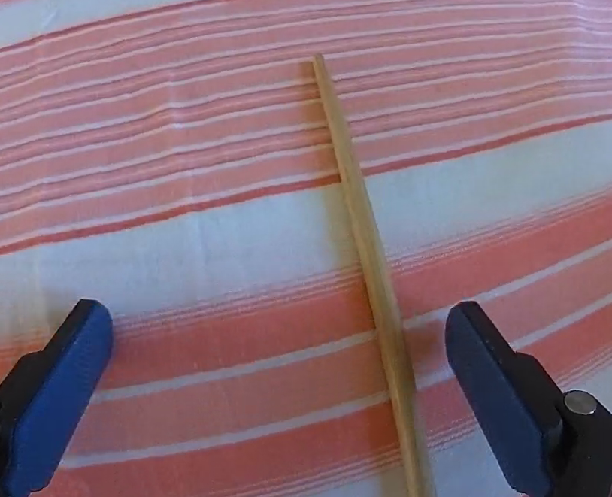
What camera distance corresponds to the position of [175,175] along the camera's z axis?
0.425 feet

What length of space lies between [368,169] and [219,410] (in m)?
0.08

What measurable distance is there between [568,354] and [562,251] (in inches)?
1.32

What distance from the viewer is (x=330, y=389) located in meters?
0.12

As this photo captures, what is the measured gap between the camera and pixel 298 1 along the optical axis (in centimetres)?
15.5

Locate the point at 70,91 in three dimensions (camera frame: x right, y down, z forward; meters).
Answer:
(-0.079, -0.051, 0.134)

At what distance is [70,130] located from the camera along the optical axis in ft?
0.43

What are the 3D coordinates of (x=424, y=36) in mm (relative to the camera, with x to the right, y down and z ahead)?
(45, -77, 156)

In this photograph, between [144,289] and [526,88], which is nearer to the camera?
[144,289]

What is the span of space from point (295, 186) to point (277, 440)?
7.1 centimetres

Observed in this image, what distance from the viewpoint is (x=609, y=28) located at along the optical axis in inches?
6.91

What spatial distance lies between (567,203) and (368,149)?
0.239 ft

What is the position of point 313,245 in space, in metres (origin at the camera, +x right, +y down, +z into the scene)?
(0.002, -0.001, 0.129)

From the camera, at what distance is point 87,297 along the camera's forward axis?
0.383ft

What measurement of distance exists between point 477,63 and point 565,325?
0.10 m

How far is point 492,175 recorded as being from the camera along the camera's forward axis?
0.14 metres

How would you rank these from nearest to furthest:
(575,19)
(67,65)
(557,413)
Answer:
(557,413) < (67,65) < (575,19)

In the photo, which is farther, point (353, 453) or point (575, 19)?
point (575, 19)

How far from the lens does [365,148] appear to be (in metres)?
0.14

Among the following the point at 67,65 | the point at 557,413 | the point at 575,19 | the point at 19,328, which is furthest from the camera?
the point at 575,19

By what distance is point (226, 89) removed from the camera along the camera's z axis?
0.460 ft

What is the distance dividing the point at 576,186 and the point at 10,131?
195 mm

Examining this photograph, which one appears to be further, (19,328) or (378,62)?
(378,62)
